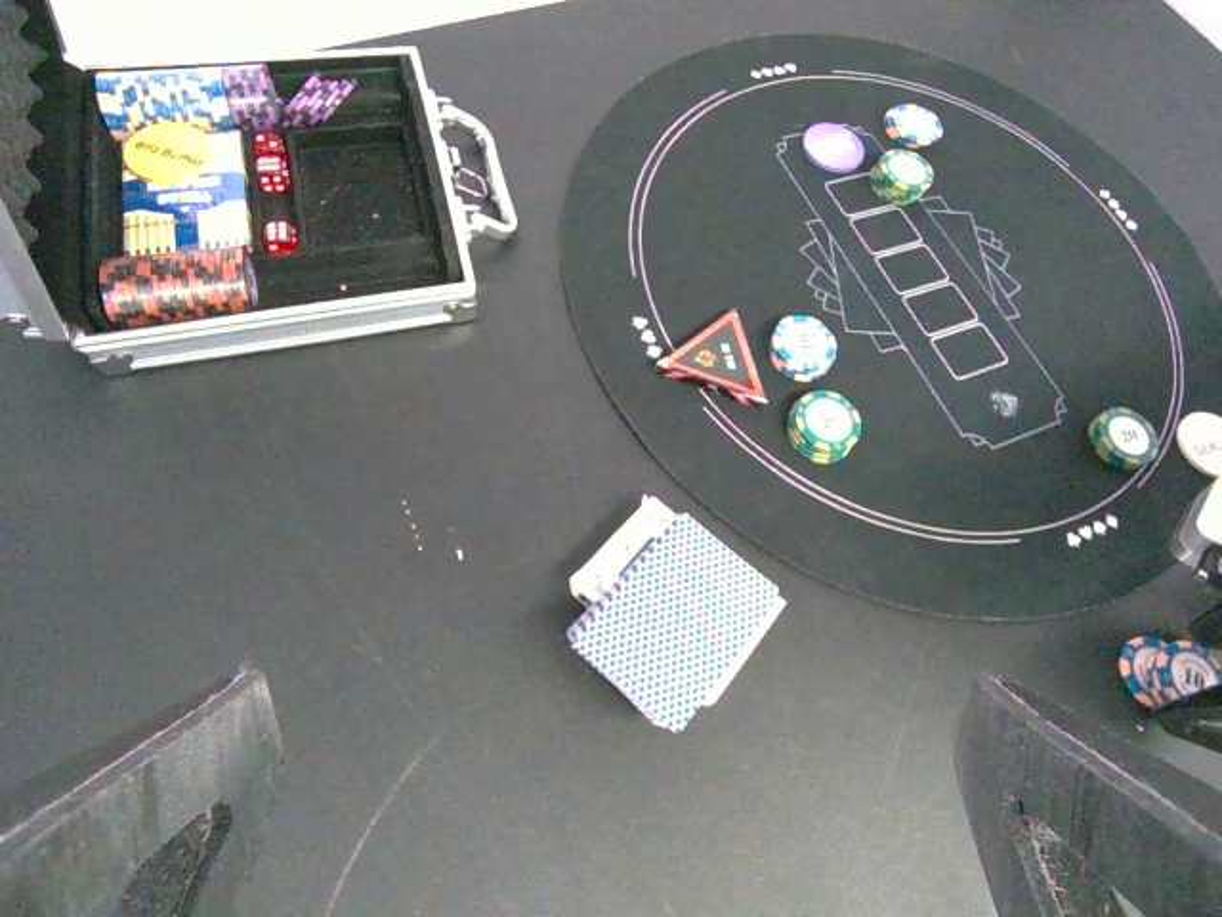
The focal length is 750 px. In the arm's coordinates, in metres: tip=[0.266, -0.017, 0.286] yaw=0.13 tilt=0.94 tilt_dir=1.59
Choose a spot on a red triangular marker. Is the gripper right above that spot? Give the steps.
Red triangular marker: pixel (716, 356)
Spot straight below the gripper: (533, 816)
Error right in the picture: about 0.094 m
Error up in the picture: about 0.251 m
Picture right, in the arm's axes = (cos(yaw), sin(yaw)) = (cos(0.13), sin(0.13)) = (0.992, 0.130)
Picture up, in the arm's axes = (-sin(yaw), cos(yaw)) = (-0.130, 0.992)
Move = error right * picture right + error up * picture up = 0.094 * (0.992, 0.130) + 0.251 * (-0.130, 0.992) = (0.061, 0.261) m
New position = tip + move = (0.266, -0.017) + (0.061, 0.261) = (0.327, 0.244) m
Distance to move = sqrt(0.061^2 + 0.261^2) = 0.268 m
Lined up (within 0.02 m)? 0.268 >= 0.02, so no
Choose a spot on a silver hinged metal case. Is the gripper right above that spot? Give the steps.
Silver hinged metal case: pixel (289, 321)
Spot straight below the gripper: (533, 816)
Error right in the picture: about -0.147 m
Error up in the picture: about 0.239 m
Picture right, in the arm's axes = (cos(yaw), sin(yaw)) = (cos(0.13), sin(0.13)) = (0.992, 0.130)
Picture up, in the arm's axes = (-sin(yaw), cos(yaw)) = (-0.130, 0.992)
Move = error right * picture right + error up * picture up = -0.147 * (0.992, 0.130) + 0.239 * (-0.130, 0.992) = (-0.177, 0.218) m
New position = tip + move = (0.266, -0.017) + (-0.177, 0.218) = (0.089, 0.201) m
Distance to move = sqrt((-0.177)^2 + 0.218^2) = 0.281 m
Lined up (within 0.02 m)? 0.281 >= 0.02, so no
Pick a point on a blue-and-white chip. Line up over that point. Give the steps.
Blue-and-white chip: pixel (802, 348)
Spot straight below the gripper: (533, 816)
Error right in the picture: about 0.148 m
Error up in the picture: about 0.260 m
Picture right, in the arm's axes = (cos(yaw), sin(yaw)) = (cos(0.13), sin(0.13)) = (0.992, 0.130)
Picture up, in the arm's axes = (-sin(yaw), cos(yaw)) = (-0.130, 0.992)
Move = error right * picture right + error up * picture up = 0.148 * (0.992, 0.130) + 0.260 * (-0.130, 0.992) = (0.113, 0.277) m
New position = tip + move = (0.266, -0.017) + (0.113, 0.277) = (0.379, 0.260) m
Distance to move = sqrt(0.113^2 + 0.277^2) = 0.299 m
Lined up to begin with (within 0.02 m)? 0.299 >= 0.02, so no
